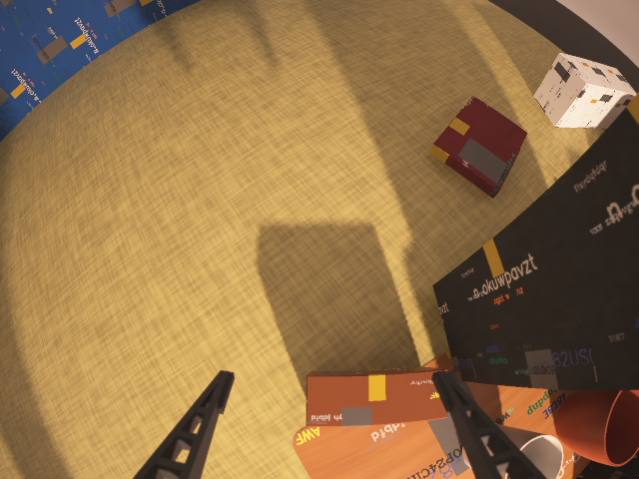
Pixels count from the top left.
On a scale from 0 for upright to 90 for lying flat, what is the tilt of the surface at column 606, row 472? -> about 0°
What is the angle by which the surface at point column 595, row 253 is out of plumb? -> about 0°
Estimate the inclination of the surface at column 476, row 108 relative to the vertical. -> about 90°
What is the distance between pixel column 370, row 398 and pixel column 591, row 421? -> about 207 mm
